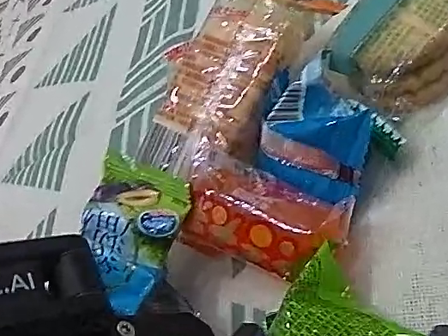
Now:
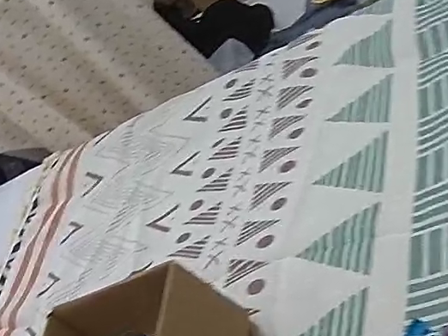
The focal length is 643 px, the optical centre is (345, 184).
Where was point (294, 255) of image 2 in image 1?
[0, 180]
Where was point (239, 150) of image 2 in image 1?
out of view
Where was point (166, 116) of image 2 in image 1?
out of view
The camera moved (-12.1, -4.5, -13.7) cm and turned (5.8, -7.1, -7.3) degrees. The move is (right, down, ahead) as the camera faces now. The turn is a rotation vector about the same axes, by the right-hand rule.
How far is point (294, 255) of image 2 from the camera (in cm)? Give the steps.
Match in image 1: (0, 180)
Lens distortion: too large to triangulate
Depth ≈ 49.9 cm
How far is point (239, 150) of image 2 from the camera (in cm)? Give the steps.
Match in image 1: out of view, so can't triangulate
Depth ≈ 66.3 cm
